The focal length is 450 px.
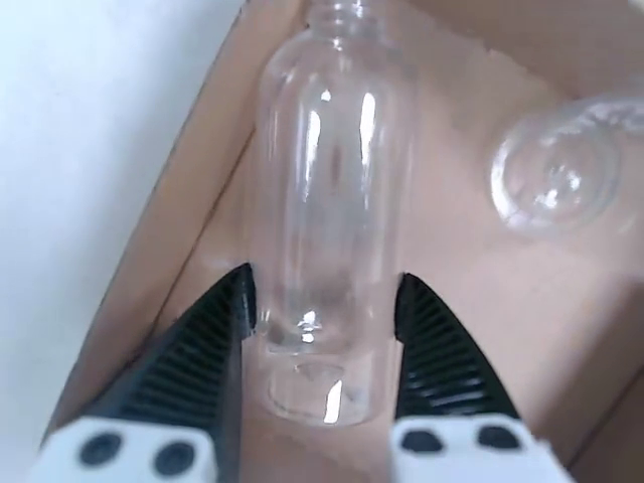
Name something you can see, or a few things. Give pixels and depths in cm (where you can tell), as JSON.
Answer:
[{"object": "clear bottle", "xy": [332, 181]}, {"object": "cardboard box", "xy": [172, 262], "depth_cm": 13.3}]

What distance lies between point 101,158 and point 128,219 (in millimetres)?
21

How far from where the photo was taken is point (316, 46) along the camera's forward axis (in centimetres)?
12.9

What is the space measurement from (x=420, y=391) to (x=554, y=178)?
8.6 cm

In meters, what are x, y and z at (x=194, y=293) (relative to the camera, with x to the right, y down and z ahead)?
(-0.044, 0.017, 0.147)

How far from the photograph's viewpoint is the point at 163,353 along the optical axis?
97 millimetres

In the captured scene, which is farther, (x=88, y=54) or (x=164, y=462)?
(x=88, y=54)

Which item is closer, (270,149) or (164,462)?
(164,462)

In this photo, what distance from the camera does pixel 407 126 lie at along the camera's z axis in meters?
0.14

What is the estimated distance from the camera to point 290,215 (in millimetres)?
131

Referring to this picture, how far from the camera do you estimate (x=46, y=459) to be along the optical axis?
0.07 m

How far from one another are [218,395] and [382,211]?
7.0cm

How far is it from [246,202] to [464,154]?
0.07 m

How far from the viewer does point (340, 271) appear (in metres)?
0.13

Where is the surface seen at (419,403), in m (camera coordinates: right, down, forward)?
(0.017, 0.031, 0.089)

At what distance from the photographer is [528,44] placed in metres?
0.13

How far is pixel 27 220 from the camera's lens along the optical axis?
0.15 metres

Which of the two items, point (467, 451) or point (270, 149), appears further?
point (270, 149)
